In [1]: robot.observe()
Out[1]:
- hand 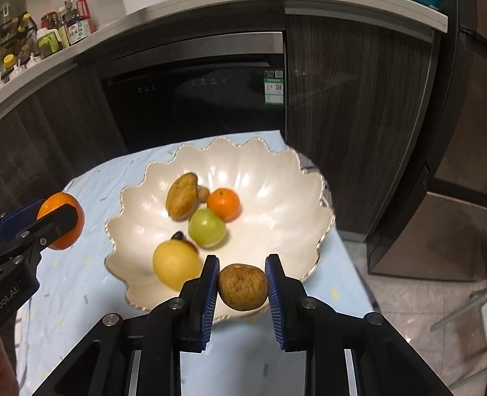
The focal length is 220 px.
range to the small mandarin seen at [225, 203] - 296 mm
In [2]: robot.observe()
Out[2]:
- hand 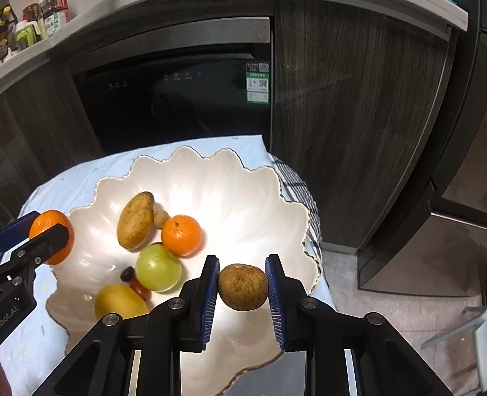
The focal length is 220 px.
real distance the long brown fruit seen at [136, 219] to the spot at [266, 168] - 161 mm
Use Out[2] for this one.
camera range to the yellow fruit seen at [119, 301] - 157 mm
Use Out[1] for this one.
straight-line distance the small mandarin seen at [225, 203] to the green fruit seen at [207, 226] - 48 mm
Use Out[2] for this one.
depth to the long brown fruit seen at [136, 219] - 238 mm
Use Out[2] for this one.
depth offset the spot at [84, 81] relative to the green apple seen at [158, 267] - 263 mm
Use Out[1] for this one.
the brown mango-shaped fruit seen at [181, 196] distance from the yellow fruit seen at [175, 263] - 115 mm
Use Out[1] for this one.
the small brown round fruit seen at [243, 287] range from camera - 95 mm
